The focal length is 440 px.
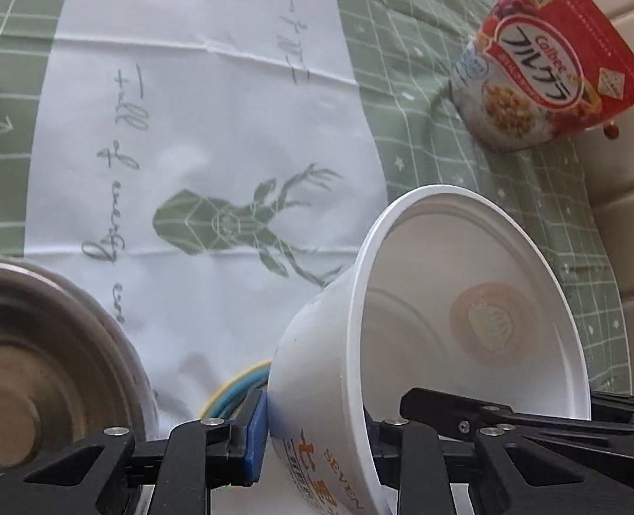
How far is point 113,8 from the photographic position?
320mm

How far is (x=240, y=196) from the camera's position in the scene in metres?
0.331

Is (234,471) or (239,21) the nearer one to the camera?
(234,471)

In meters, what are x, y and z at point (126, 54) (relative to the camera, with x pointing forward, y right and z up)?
(0.314, -0.156, 0.174)

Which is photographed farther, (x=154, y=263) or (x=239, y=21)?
(x=239, y=21)

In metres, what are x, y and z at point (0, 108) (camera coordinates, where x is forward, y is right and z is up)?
(0.245, -0.228, 0.116)

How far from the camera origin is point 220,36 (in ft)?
1.213

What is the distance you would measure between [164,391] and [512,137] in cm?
51.5

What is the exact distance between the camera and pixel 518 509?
0.059 m

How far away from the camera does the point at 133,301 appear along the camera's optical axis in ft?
0.872

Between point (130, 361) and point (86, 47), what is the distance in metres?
0.262

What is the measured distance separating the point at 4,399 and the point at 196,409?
0.412 ft

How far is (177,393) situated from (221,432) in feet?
0.600

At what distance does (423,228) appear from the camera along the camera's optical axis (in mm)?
163

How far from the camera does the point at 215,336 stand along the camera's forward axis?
0.288 meters

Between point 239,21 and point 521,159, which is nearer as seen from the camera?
point 239,21

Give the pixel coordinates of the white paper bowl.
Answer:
(453, 321)

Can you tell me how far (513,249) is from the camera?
16.6cm
